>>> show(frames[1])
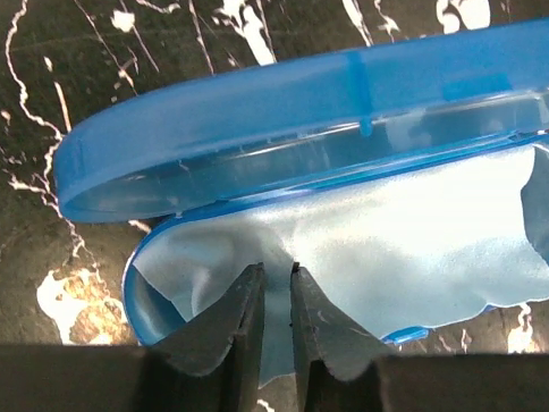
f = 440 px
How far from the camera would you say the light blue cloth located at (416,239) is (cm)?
15.5
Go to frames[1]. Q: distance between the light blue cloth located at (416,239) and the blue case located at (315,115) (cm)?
9.2
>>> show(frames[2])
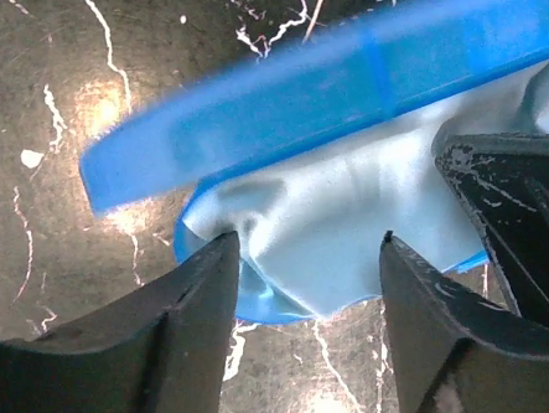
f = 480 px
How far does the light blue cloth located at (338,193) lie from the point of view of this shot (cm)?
15.6
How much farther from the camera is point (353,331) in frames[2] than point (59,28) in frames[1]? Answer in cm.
4.0
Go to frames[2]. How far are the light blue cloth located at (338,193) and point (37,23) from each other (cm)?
10.3
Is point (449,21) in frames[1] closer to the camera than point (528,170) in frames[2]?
No.
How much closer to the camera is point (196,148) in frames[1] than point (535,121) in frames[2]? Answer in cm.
6.8
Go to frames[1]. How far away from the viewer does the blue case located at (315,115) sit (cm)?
7.9
